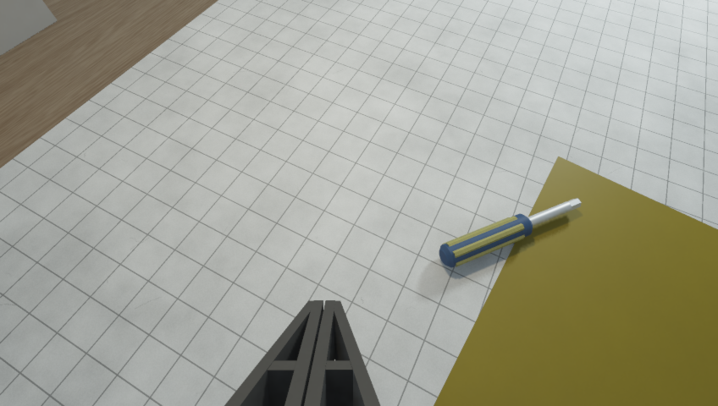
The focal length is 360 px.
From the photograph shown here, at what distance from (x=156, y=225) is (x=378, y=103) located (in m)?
0.225

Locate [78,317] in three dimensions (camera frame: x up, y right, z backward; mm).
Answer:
(-78, -191, -244)

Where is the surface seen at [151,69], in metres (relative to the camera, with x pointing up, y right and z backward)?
(0.139, -0.217, -0.374)

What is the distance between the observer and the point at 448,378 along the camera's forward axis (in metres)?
0.227

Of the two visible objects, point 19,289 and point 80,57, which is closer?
point 19,289

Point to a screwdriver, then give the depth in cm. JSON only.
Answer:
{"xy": [498, 235], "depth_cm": 25.8}

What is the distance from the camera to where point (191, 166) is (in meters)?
0.310

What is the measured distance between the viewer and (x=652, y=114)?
34.9 cm

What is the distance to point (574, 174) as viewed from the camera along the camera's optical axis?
31.0 cm

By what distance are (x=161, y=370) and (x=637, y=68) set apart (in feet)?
1.705

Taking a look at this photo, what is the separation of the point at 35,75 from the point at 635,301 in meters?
2.040

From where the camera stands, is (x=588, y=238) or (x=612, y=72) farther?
(x=612, y=72)

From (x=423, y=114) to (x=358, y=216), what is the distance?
0.130 metres

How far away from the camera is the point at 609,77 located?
0.377 meters

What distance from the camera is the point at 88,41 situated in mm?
1588

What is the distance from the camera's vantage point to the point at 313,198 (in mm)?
295

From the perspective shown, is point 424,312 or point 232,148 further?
point 232,148

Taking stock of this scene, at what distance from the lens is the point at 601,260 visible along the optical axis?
270 mm
